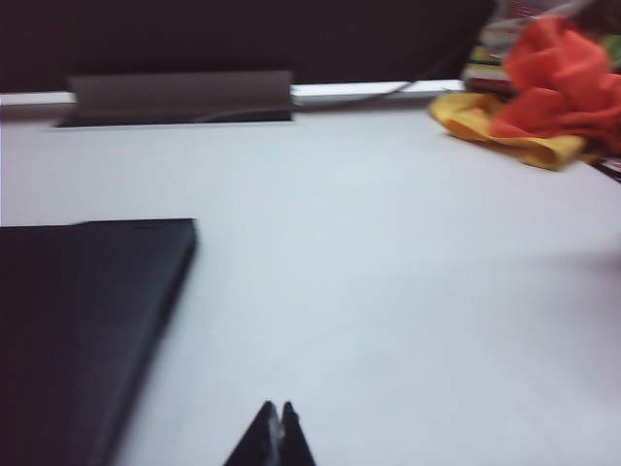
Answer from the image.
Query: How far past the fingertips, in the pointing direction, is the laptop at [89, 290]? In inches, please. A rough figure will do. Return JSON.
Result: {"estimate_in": 7}
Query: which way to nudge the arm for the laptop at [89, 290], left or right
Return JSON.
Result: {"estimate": "left"}
